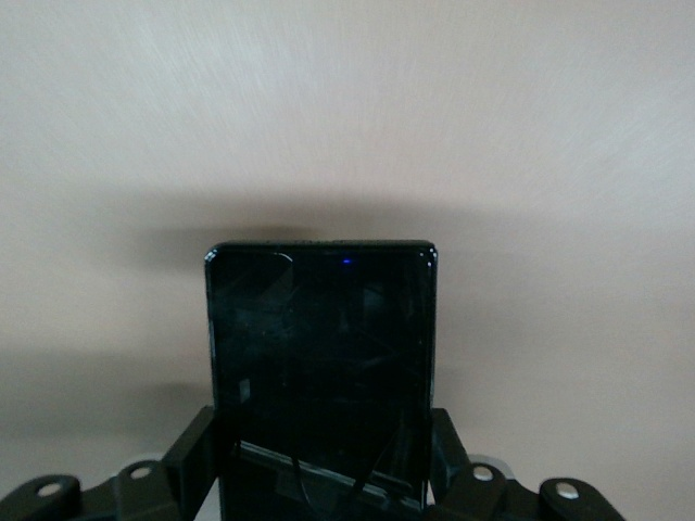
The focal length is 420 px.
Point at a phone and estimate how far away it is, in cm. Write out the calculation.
Pixel: (321, 326)
Edge pixels: (213, 380), (432, 380)
Apparent size = 432 - 213 = 219 px
Real size: about 6.9 cm
Distance = focal length * real size / apparent size = 420 * 6.9 / 219 = 13.2 cm
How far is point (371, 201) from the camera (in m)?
0.163
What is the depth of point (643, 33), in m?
0.163
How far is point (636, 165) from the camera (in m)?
0.179
